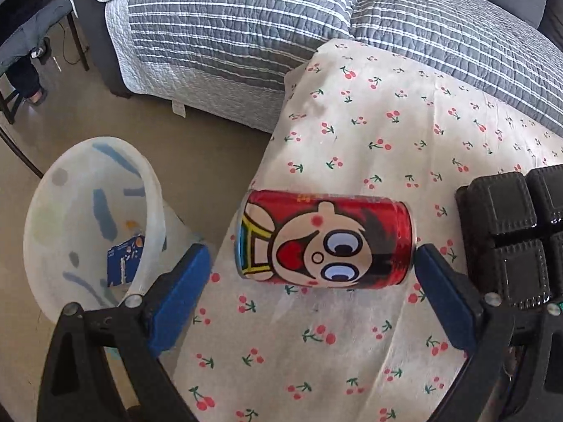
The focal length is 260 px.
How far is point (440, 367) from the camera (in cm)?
11.5
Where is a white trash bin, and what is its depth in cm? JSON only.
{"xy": [98, 197], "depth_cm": 23.5}
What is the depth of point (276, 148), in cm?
20.5
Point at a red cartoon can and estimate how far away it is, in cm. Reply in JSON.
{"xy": [305, 240], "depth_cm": 11.1}
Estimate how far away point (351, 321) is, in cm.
13.3
